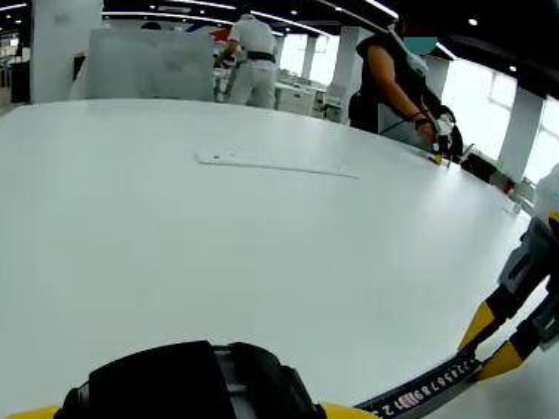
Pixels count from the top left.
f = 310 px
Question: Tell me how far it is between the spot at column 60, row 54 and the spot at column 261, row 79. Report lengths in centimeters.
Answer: about 334 centimetres

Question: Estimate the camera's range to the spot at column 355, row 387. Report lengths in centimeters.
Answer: about 18 centimetres

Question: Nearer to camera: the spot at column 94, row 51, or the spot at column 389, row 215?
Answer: the spot at column 389, row 215

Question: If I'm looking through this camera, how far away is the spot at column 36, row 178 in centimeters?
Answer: about 31 centimetres

